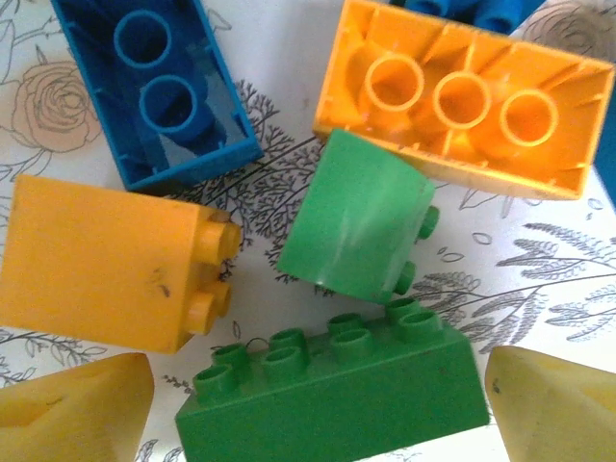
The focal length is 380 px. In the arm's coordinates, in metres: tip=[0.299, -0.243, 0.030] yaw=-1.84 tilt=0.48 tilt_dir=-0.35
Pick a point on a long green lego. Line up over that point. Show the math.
Long green lego: pixel (327, 399)
Going straight down, the gripper lands at: (318, 368)
Error right in the image ≈ 0.000 m
Error up in the image ≈ -0.001 m
Image right, in the arm's axes = (cos(yaw), sin(yaw)) = (cos(-1.84), sin(-1.84)) = (-0.266, -0.964)
Image up, in the arm's axes = (-sin(yaw), cos(yaw)) = (0.964, -0.266)
Move = error right × image right + error up × image up = 0.000 × (-0.266, -0.964) + (-0.001) × (0.964, -0.266) = (-0.001, 0.000) m
New position = tip + move = (0.299, -0.243) + (-0.001, 0.000) = (0.298, -0.243) m
Length of the move = √((-0.001)² + 0.000²) = 0.001 m
Lined up before the move (within 0.02 m)? 0.001 < 0.02, so yes
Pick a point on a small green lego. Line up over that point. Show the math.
Small green lego: pixel (356, 217)
Going straight down, the gripper lands at: (318, 368)
Error right in the image ≈ 0.008 m
Error up in the image ≈ 0.036 m
Image right, in the arm's axes = (cos(yaw), sin(yaw)) = (cos(-1.84), sin(-1.84)) = (-0.266, -0.964)
Image up, in the arm's axes = (-sin(yaw), cos(yaw)) = (0.964, -0.266)
Move = error right × image right + error up × image up = 0.008 × (-0.266, -0.964) + 0.036 × (0.964, -0.266) = (0.033, -0.017) m
New position = tip + move = (0.299, -0.243) + (0.033, -0.017) = (0.332, -0.260) m
Length of the move = √(0.033² + (-0.017)²) = 0.037 m
Lined up before the move (within 0.02 m)? 0.037 ≥ 0.02, so no
